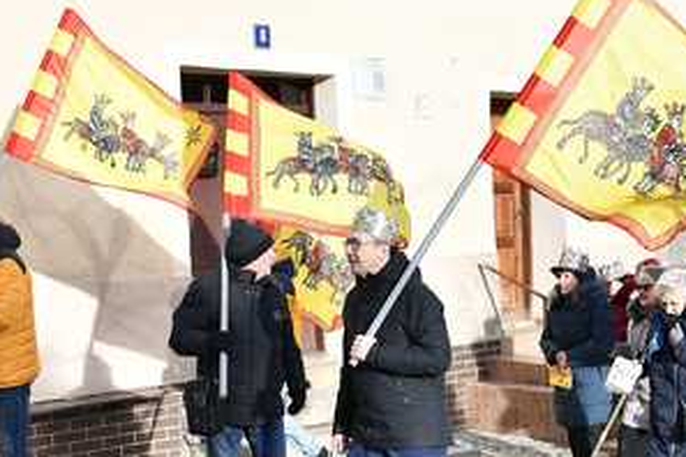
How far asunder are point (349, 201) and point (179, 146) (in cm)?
123

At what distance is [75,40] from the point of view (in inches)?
354

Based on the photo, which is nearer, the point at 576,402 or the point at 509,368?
the point at 576,402

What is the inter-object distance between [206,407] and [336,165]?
8.60 feet

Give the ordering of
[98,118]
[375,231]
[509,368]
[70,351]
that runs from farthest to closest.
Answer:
[509,368]
[70,351]
[98,118]
[375,231]

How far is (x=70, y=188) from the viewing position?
11.0m

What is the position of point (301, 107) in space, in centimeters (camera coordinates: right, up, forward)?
(-35, 104, 1284)

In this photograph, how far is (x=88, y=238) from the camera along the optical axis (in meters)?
11.1

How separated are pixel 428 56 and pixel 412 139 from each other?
803 millimetres

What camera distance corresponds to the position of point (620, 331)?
11.0m

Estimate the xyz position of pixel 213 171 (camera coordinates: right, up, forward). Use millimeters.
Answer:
(-1061, 462, 12289)

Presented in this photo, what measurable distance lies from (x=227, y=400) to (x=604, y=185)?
2278 mm

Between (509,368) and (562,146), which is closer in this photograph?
(562,146)

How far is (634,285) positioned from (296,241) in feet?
8.24

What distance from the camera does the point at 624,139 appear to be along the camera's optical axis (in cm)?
771

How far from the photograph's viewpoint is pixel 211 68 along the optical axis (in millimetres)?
11876

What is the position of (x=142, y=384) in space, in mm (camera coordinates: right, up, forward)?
(-1526, -1190, 11267)

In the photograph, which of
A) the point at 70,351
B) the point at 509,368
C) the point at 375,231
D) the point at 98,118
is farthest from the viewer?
the point at 509,368

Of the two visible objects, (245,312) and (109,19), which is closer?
(245,312)

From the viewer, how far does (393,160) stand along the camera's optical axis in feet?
43.4

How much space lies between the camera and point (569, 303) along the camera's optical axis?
9.60 m

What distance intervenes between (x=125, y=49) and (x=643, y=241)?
4855mm

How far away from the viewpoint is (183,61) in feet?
38.0
